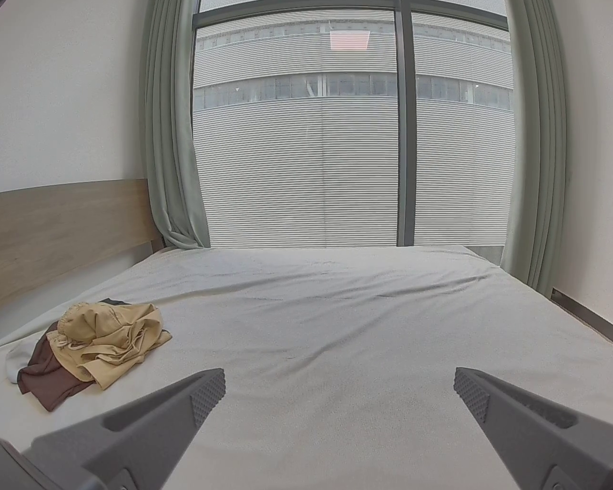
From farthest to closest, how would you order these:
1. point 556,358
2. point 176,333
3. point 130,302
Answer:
point 130,302
point 176,333
point 556,358

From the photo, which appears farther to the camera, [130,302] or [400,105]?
[400,105]

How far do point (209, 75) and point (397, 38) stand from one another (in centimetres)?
125.7

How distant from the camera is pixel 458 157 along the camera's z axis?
129.2cm

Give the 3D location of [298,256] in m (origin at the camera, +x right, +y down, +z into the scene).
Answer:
(-0.043, 0.061, 1.330)

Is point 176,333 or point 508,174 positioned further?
point 508,174

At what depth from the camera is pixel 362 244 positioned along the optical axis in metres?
1.614

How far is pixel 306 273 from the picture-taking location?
1.070 m

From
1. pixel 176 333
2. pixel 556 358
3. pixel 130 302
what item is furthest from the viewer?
pixel 130 302

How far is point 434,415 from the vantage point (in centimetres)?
33.3

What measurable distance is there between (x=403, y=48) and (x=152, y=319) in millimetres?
1781

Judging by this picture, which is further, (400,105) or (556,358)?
(400,105)

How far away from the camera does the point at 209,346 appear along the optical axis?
59.5 cm

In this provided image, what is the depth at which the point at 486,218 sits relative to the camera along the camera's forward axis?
1338 mm

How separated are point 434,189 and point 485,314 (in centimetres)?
96.1

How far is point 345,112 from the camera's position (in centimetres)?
142.5

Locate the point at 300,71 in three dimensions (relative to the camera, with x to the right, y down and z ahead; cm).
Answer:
(-6.7, -110.0, 138.6)

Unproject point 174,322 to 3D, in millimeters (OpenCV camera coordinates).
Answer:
(-415, 235, 710)

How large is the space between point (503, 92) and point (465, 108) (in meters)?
0.332

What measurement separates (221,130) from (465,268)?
164.2 centimetres

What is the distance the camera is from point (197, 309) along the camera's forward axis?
2.568ft

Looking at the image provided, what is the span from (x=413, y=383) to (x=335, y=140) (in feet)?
4.631

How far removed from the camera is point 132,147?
135.6 centimetres
